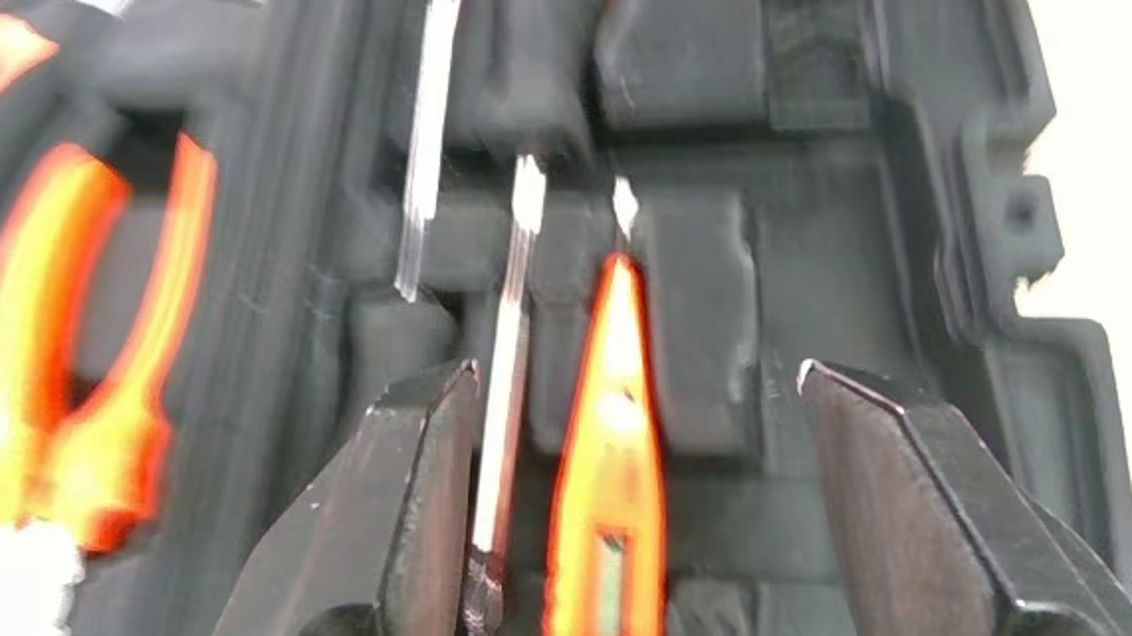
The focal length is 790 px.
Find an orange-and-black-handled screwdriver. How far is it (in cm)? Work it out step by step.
Pixel: (607, 543)
Endpoints: (552, 521), (665, 529)
Size in pixels = √((665 - 552)² + (529 - 521)²) = 113 px
Real size ≈ 1.7 cm
Distance from the camera = focal length × real size / size in pixels = 790 × 1.7 / 113 = 11.9 cm
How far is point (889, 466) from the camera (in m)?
0.105
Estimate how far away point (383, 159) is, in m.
0.166
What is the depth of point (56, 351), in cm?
15.8
